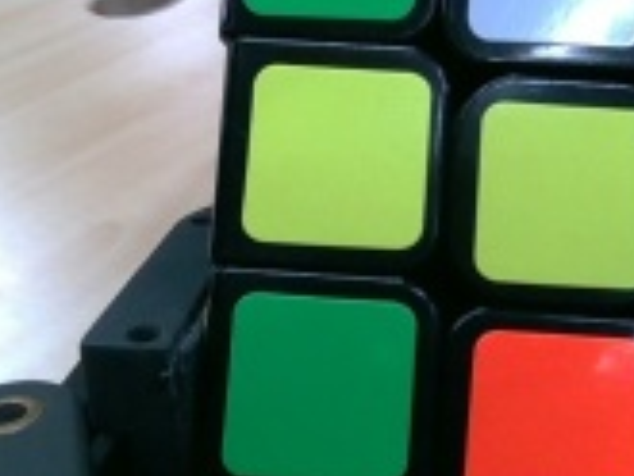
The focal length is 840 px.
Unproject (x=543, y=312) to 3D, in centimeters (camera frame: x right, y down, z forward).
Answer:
(2.1, 0.7, 7.4)

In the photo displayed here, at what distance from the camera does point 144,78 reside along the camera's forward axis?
0.380 metres

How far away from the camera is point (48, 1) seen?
1.541 ft

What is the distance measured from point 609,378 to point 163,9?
407 millimetres

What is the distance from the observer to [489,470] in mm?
73

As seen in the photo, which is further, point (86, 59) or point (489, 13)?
point (86, 59)

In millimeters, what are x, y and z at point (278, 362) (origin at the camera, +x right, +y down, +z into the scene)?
(-3, 11, 78)

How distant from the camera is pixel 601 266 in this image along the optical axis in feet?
0.241

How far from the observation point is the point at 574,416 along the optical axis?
72 mm

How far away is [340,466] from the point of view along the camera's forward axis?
76 millimetres

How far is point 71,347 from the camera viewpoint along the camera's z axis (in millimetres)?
246

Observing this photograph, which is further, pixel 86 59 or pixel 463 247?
pixel 86 59

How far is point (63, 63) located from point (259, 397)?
0.357 meters

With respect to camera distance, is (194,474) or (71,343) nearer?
(194,474)

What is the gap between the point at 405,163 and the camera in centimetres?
7.7

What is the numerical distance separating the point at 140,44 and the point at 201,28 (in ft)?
0.101

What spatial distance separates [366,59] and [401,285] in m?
0.021

